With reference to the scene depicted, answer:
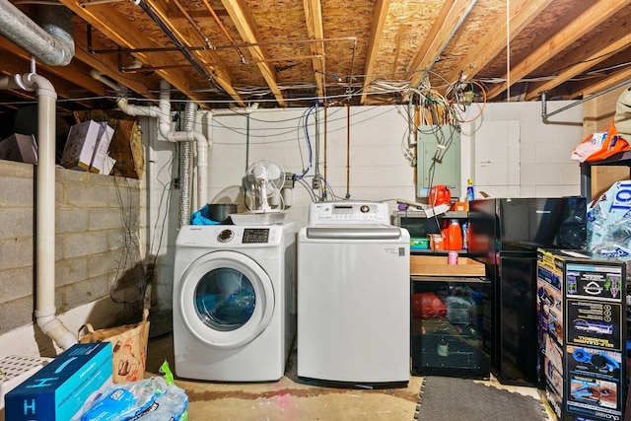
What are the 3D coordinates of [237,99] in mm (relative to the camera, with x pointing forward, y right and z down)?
(2695, -750, -1066)

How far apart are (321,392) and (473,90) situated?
2921 millimetres

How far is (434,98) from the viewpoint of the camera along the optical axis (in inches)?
105

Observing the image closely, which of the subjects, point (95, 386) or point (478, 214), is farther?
point (478, 214)

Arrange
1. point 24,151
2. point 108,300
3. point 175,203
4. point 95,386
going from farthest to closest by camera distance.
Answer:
point 175,203 > point 108,300 > point 24,151 > point 95,386

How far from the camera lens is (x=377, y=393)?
176 centimetres

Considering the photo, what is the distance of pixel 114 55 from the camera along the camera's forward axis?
86.3 inches

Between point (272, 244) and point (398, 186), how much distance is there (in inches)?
60.9

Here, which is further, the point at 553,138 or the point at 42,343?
the point at 553,138

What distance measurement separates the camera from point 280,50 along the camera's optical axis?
2.16 meters

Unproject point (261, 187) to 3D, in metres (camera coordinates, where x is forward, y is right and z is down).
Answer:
(2.16, -0.41, -0.17)

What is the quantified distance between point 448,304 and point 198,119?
2.84 meters

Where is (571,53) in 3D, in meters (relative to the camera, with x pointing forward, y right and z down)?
(2.22, 2.02, -1.24)

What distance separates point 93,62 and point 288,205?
182 cm

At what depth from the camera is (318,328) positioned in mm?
1780

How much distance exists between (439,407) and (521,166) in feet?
7.29

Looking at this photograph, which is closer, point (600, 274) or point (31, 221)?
point (600, 274)

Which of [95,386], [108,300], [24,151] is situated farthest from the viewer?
[108,300]

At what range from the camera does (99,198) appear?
2.38 m

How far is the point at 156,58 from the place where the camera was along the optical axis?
6.99 feet

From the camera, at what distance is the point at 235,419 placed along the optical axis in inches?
61.6

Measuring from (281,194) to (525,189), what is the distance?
2313mm

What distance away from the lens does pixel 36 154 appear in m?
2.08
